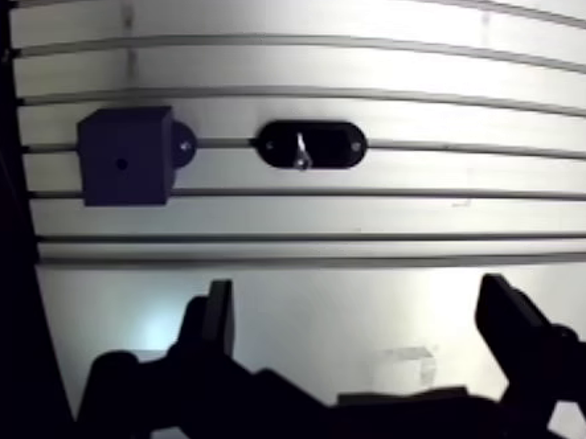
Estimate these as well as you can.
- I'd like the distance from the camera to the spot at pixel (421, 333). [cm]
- 57.1 centimeters
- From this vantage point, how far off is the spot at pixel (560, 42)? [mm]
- 467 millimeters
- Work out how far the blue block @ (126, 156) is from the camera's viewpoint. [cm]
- 40.9 centimeters
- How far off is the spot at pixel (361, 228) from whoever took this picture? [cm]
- 52.7 centimeters
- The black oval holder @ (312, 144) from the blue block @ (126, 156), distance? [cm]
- 17.3 centimeters
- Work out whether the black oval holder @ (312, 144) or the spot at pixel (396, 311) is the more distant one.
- The spot at pixel (396, 311)
